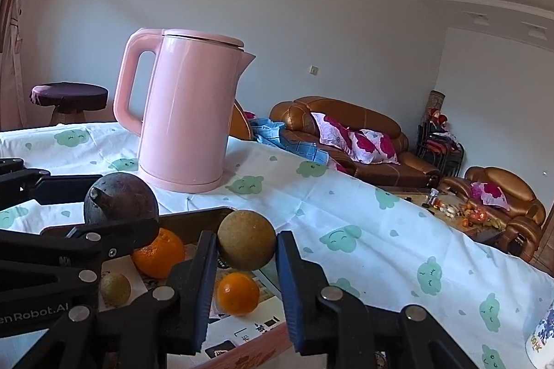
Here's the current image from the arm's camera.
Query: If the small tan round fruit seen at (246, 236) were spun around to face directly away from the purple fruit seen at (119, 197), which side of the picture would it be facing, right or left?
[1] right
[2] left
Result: 1
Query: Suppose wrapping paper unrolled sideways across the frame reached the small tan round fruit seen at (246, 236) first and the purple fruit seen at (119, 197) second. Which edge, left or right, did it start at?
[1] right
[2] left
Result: 1
